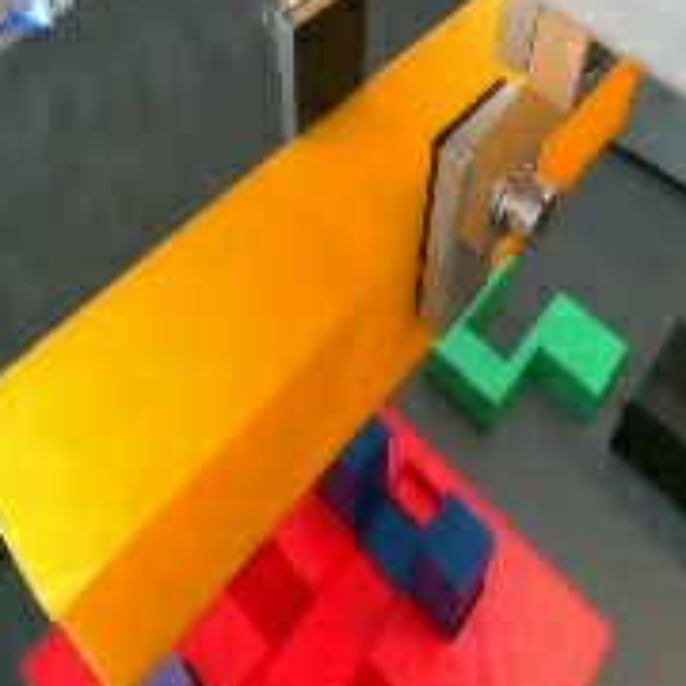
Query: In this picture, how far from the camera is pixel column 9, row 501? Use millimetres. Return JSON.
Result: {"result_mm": 106}
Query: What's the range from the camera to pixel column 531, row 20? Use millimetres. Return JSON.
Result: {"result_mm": 112}
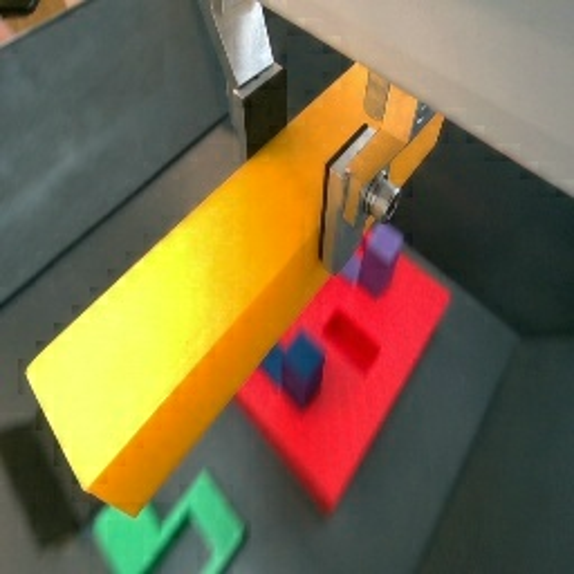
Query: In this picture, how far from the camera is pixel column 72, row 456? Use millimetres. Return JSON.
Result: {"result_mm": 101}
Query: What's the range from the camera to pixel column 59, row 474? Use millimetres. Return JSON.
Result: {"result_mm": 380}
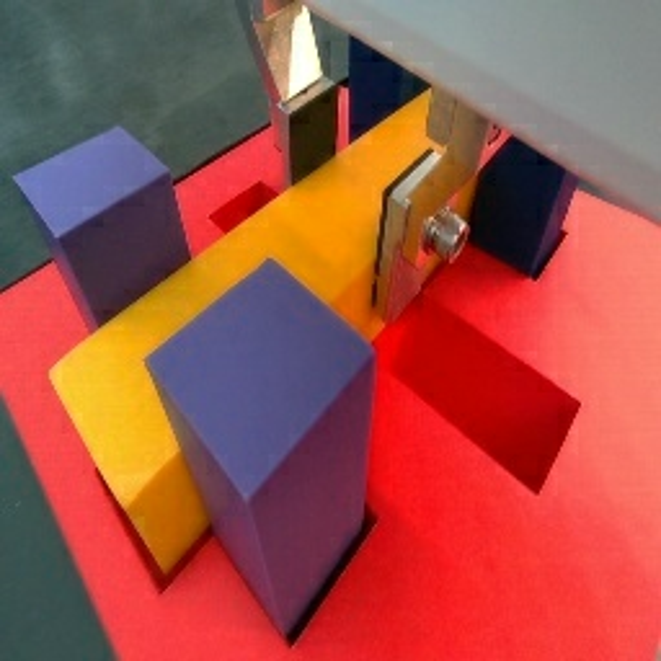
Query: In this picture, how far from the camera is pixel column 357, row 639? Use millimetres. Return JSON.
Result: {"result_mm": 97}
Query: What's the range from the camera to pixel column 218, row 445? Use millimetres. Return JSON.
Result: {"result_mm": 64}
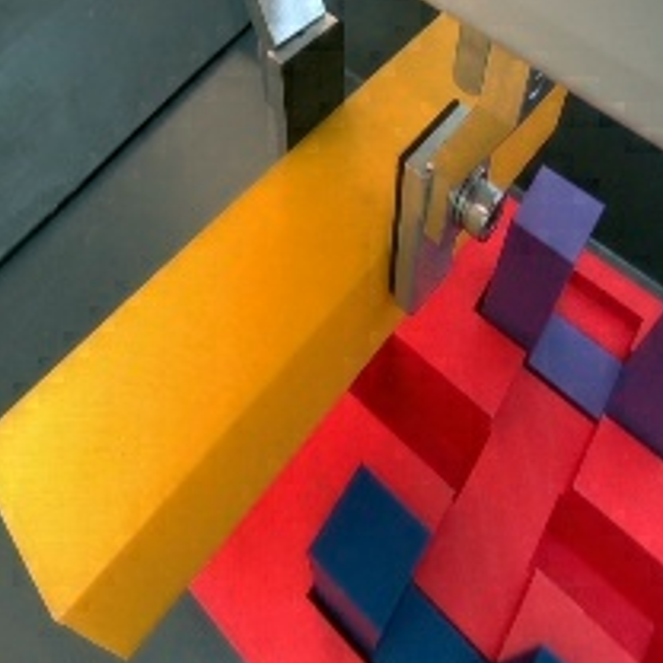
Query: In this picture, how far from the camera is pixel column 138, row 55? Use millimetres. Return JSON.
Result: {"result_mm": 392}
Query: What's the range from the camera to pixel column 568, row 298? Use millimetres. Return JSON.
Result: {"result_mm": 276}
